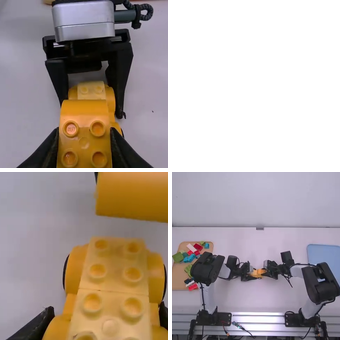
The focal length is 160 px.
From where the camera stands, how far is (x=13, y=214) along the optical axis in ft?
0.60

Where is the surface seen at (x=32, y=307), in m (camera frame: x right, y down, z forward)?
(-0.035, 0.035, 0.111)

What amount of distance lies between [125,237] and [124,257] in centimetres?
7.5

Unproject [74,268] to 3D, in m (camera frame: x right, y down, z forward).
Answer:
(-0.005, 0.006, 0.085)

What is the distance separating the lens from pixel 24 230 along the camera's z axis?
16.4 cm

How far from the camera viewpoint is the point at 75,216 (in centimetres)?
17.4

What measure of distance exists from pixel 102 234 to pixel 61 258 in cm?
4.6

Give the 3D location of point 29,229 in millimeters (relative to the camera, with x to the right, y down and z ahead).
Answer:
(-53, -26, 165)

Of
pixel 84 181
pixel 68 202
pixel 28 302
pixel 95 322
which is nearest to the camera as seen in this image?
pixel 95 322

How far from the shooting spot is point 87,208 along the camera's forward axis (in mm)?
182

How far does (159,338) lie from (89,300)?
0.03 metres

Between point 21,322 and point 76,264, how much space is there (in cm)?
5.5

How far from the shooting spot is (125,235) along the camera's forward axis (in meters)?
0.15

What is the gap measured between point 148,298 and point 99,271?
0.083 feet

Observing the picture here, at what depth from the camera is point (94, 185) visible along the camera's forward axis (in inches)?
8.54

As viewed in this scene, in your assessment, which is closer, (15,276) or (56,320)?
(56,320)

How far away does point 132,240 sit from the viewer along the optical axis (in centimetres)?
8.5

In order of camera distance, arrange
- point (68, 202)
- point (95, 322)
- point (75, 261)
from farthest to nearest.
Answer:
point (68, 202), point (75, 261), point (95, 322)

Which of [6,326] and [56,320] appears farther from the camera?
[6,326]

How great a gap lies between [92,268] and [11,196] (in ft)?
0.59

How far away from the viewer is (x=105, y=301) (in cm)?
6.5

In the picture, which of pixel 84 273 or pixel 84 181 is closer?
pixel 84 273

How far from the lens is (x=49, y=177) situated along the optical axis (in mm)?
239
